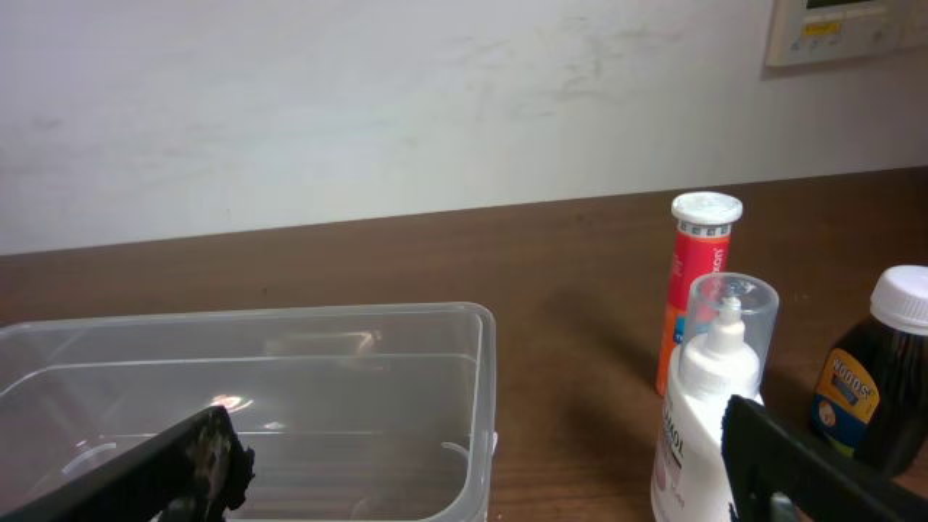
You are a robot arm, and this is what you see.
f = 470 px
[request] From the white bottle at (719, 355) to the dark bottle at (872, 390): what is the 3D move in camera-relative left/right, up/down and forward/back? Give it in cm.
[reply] 10.1 right / 2.7 down / 4.6 forward
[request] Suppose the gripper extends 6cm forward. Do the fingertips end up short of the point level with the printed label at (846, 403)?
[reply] yes
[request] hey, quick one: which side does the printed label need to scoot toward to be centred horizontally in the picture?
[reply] left
